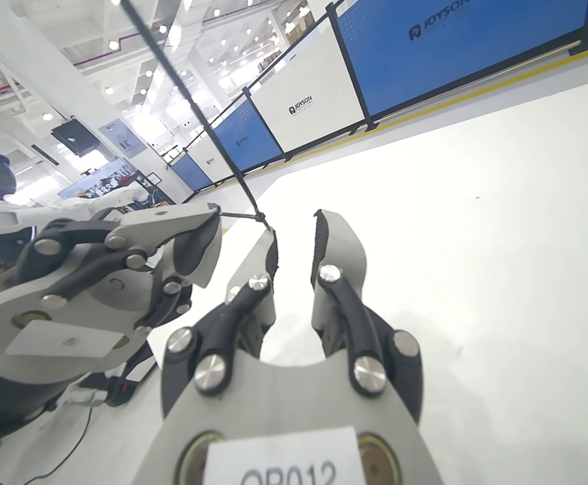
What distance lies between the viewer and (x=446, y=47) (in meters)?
1.326

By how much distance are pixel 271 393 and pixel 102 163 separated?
465.0 centimetres

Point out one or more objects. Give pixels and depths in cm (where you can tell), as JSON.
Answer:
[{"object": "white table", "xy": [460, 275], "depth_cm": 19.7}, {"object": "zip tie", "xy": [200, 115]}]

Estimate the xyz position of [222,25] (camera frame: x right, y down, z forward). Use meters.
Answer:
(-1.777, -4.079, 4.148)

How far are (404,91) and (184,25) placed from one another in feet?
13.549

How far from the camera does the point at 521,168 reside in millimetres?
241

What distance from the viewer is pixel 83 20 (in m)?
2.719

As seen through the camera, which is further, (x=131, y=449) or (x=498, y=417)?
(x=131, y=449)

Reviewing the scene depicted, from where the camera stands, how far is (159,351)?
0.355 metres

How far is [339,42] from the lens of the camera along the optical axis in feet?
5.079

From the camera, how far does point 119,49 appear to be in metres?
3.325

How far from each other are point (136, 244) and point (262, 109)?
2567 millimetres

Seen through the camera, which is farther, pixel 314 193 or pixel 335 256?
pixel 314 193

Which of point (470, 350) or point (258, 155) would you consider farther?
point (258, 155)

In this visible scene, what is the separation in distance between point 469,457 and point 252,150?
10.340 feet

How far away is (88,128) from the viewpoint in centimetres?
268.9

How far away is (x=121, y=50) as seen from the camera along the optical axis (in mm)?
3343

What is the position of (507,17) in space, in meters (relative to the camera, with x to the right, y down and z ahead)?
(1.104, -1.167, 1.127)
